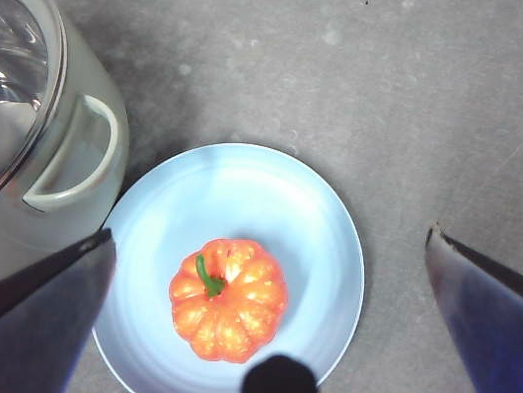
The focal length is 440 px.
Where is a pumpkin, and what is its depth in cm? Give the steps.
Pixel: (228, 299)
Endpoints: (184, 339), (273, 258)
Apparent span = √((273 − 184)² + (339 − 258)²) = 120 px
Physical span ≈ 7.5 cm
Depth = focal length × physical span ÷ apparent span = 440 × 7.5 ÷ 120 = 27.5 cm
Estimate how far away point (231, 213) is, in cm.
36.4
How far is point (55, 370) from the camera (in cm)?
9.9
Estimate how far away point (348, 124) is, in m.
0.396
